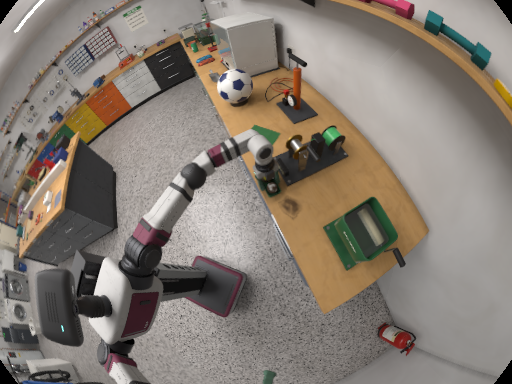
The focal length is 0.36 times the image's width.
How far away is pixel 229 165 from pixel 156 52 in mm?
2457

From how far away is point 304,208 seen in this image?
0.728m

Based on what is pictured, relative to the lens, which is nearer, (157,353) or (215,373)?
(215,373)

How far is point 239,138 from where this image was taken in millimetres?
586

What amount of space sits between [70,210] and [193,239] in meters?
1.347

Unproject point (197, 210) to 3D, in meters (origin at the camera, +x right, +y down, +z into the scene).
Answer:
(-0.589, 0.186, 1.787)

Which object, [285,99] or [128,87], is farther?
[128,87]

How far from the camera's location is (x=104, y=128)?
8.906 feet

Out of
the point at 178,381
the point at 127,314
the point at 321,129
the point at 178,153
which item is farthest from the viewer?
the point at 178,153

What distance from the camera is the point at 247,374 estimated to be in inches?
42.06

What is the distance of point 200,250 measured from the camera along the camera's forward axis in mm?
1616

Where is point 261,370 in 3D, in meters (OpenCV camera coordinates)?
(0.048, 1.567, 1.077)

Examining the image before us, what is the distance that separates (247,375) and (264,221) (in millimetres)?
1503

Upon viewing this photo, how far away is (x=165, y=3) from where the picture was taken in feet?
5.673

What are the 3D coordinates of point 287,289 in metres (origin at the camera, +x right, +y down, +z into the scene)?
(0.263, 0.815, 1.379)

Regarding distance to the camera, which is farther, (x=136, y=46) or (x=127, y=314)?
(x=136, y=46)

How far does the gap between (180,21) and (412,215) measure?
13.889ft

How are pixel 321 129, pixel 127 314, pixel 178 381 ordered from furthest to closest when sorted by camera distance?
pixel 178 381 > pixel 321 129 > pixel 127 314

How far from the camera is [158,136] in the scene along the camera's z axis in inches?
92.78

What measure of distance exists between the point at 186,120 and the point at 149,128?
2.326ft

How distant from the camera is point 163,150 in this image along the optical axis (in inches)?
87.17

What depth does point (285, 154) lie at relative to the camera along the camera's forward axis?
0.830m

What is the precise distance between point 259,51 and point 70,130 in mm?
3931
